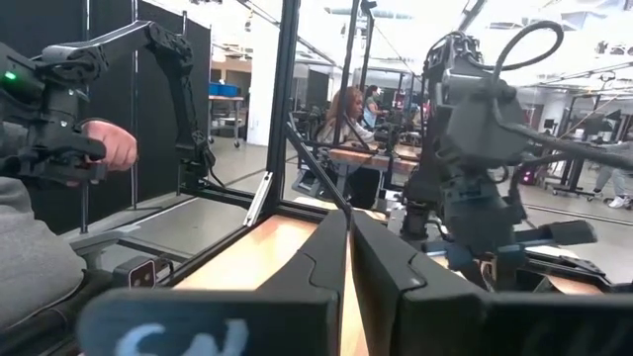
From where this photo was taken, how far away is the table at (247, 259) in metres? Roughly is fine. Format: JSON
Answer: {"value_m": 0.6}
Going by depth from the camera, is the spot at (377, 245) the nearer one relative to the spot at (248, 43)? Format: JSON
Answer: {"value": true}
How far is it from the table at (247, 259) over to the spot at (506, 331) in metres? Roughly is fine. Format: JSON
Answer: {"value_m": 0.6}
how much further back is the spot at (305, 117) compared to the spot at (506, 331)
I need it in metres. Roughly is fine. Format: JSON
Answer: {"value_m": 2.5}
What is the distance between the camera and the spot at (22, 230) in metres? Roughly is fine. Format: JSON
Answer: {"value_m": 0.4}
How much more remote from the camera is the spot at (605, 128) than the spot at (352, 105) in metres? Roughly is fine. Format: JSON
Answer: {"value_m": 1.5}
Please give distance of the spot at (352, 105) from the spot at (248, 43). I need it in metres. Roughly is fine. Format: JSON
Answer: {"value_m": 2.7}
